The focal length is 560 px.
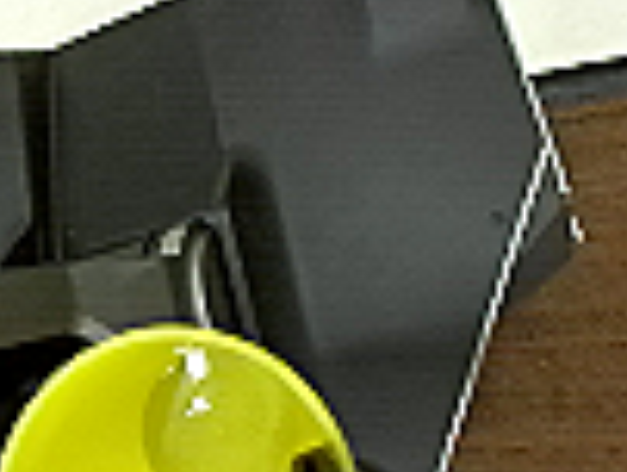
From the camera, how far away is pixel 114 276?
299 millimetres

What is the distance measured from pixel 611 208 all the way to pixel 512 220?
22.8cm

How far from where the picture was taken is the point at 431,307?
392mm

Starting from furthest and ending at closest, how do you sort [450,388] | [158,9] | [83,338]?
[158,9] > [450,388] > [83,338]

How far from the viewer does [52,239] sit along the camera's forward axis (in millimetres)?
509

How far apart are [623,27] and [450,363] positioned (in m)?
0.479

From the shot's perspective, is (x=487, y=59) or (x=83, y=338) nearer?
(x=83, y=338)

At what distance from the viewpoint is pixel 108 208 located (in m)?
0.508

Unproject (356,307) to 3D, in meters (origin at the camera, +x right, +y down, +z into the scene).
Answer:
(0.030, 0.051, 0.403)

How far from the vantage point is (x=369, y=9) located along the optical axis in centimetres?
44.4

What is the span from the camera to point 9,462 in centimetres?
13.0

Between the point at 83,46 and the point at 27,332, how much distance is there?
425mm

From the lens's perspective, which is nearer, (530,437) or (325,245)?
(325,245)

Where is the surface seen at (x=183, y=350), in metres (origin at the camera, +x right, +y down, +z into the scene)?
(-0.036, 0.032, 0.153)

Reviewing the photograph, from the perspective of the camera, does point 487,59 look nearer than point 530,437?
Yes

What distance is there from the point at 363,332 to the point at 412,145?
141mm

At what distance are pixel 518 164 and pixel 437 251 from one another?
0.267 ft

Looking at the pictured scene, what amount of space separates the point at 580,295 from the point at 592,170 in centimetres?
15.5

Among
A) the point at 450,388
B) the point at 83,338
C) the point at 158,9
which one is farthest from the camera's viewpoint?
the point at 158,9

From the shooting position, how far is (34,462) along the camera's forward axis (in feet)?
0.443

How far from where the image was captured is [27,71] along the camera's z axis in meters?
0.540

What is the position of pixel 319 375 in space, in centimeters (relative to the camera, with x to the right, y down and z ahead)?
(0.4, 9.9, 40.0)

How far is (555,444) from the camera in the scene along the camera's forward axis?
1.985ft
